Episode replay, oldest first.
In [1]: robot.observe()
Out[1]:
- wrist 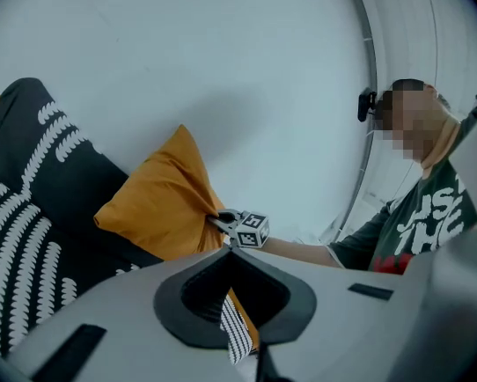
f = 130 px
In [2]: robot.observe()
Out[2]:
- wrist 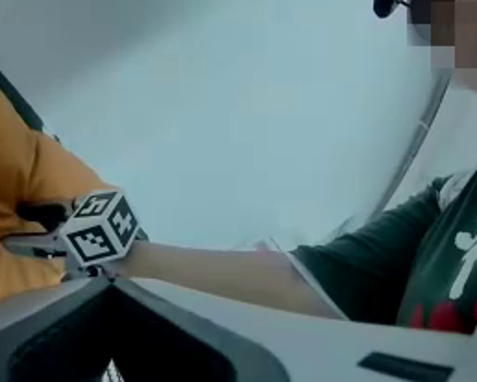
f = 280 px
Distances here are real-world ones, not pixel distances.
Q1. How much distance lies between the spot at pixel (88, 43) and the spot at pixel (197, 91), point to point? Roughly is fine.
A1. 31 cm.

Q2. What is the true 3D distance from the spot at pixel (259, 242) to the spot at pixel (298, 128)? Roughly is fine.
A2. 66 cm.

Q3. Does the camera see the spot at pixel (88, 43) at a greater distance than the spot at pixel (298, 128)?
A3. No.

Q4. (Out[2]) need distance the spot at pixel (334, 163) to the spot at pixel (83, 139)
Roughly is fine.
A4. 127 cm.

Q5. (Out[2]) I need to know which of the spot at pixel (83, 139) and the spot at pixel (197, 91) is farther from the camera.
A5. The spot at pixel (197, 91).

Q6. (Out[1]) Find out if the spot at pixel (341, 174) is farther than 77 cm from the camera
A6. Yes.

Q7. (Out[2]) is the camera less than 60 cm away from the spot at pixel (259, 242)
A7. No.

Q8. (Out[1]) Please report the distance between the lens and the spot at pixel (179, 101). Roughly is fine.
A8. 35 cm.

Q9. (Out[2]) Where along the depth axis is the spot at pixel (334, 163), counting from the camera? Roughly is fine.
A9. 153 cm.

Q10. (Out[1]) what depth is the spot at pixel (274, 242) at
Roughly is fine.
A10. 38 cm.

